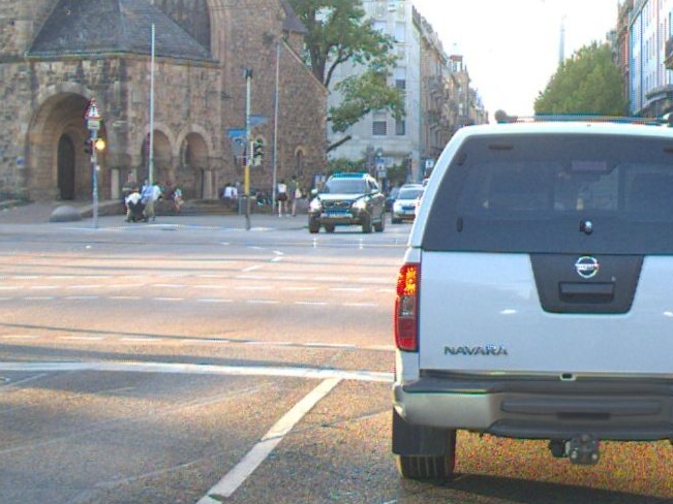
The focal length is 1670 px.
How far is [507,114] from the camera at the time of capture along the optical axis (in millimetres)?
8861

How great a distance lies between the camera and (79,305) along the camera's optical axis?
68.2ft

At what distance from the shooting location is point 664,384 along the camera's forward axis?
723cm

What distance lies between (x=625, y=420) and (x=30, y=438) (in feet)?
13.6

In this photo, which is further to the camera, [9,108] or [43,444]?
[9,108]

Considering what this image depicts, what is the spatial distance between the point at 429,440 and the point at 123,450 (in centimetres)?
220

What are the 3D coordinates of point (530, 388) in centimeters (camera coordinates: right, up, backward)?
(85, -58, -736)

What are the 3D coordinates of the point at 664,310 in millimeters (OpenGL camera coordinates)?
(1418, -246, -7181)

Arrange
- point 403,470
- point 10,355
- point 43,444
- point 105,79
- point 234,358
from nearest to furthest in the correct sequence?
point 403,470 → point 43,444 → point 234,358 → point 10,355 → point 105,79

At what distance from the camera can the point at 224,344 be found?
15361 mm

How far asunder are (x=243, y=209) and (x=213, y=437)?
69.5m

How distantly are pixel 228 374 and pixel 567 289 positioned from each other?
5.89 metres

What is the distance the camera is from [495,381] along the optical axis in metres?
7.36

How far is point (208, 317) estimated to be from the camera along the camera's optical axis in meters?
18.3

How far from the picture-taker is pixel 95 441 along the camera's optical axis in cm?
984

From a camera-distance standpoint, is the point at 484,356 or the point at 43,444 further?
the point at 43,444

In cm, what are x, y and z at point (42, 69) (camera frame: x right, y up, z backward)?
(-1283, 775, -7683)

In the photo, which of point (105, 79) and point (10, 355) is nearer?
point (10, 355)

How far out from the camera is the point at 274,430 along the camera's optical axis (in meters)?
9.96

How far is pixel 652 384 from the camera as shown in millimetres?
7280

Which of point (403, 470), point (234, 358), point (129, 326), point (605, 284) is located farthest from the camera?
point (129, 326)

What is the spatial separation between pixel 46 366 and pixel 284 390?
9.34ft

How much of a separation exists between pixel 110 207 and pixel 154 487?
66.0m
